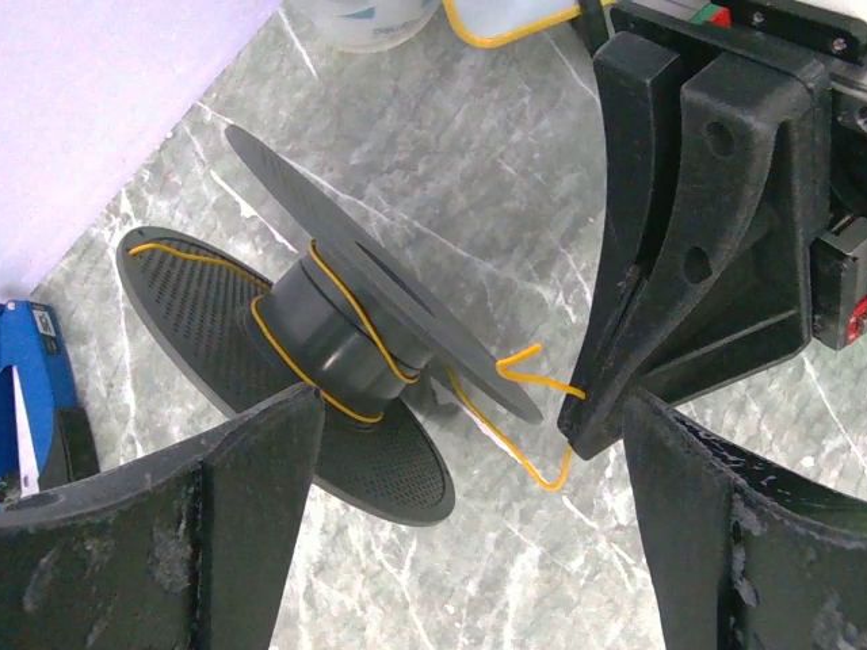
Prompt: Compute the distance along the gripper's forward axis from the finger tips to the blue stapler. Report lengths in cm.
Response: Something like 10.1 centimeters.

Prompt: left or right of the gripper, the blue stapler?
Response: I'm going with left.

